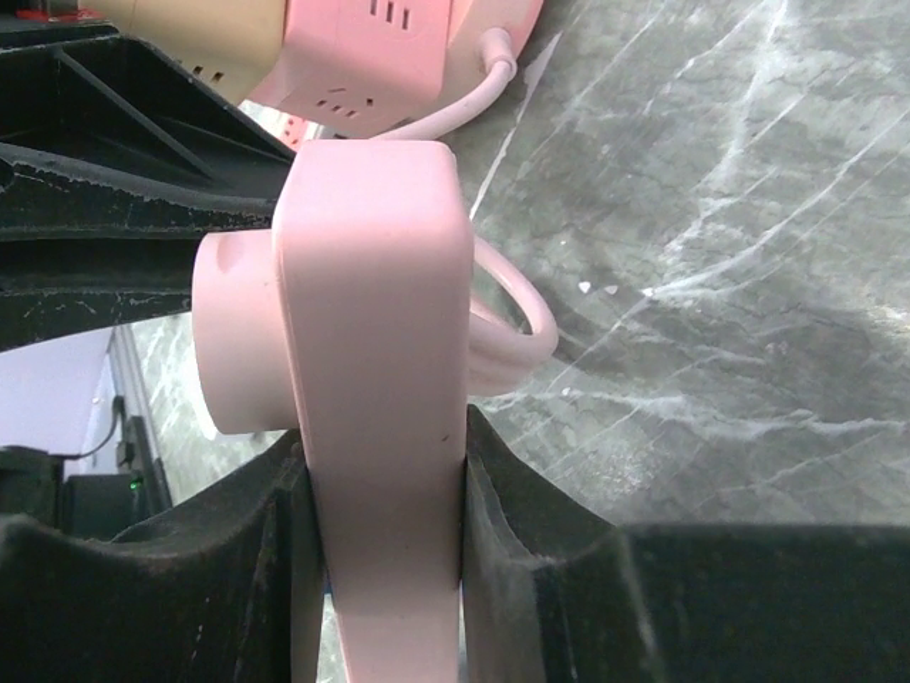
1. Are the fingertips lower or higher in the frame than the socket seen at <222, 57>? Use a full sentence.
The fingertips are lower in the frame.
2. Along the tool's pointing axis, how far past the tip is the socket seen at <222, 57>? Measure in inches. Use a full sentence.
Counting only the direction the gripper points, the socket seen at <222, 57> is ahead of the jaw tips by 4.1in.
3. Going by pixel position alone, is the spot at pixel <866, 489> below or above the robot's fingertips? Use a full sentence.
The spot at pixel <866, 489> appears below the robot's fingertips in the 2D image.
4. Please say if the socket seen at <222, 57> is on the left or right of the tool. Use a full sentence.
To bring the tool in line with the socket seen at <222, 57>, nudge it left.
